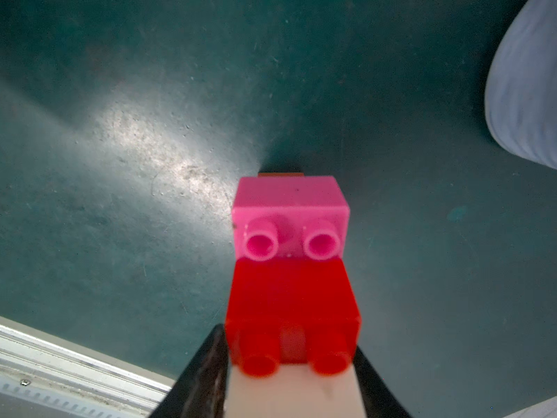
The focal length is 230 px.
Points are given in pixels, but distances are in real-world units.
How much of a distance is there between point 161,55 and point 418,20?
0.14 m

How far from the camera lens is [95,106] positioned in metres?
0.14

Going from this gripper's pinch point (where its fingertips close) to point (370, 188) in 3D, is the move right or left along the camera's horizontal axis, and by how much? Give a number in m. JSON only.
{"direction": "right", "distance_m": 0.069}

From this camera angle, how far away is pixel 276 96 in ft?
0.46

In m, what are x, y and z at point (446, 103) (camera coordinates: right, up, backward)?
(0.103, 0.060, -0.146)

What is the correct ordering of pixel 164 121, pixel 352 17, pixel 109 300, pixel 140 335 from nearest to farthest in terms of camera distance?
pixel 352 17 < pixel 164 121 < pixel 109 300 < pixel 140 335

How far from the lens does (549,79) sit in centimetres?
10.9

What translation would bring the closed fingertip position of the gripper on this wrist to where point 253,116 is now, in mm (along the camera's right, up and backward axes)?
(-13, 103, -49)

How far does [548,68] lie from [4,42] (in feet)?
0.90

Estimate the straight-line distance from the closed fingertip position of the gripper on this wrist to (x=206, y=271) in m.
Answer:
0.12

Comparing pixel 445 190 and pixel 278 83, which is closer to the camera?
pixel 278 83

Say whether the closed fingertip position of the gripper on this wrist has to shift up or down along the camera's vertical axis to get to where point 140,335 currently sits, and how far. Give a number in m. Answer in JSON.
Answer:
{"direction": "down", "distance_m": 0.074}

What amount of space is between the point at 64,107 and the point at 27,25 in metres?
0.04

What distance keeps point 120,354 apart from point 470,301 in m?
0.37

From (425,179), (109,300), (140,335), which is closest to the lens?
(425,179)

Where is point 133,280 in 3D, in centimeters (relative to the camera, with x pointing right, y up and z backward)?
(-13.0, -6.0, -20.6)

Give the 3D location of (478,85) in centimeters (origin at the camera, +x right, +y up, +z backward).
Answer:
(11.9, 6.8, -14.2)

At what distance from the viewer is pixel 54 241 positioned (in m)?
0.18

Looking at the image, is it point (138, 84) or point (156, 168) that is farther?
point (156, 168)

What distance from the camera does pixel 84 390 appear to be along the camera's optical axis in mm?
275

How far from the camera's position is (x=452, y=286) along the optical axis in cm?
22.3

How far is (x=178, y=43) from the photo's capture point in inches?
4.93

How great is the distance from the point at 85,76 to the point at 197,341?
0.784 feet

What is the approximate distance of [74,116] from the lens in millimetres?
140

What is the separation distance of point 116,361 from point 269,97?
12.27 inches

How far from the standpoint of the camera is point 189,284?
210mm

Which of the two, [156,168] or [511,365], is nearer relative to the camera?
[156,168]
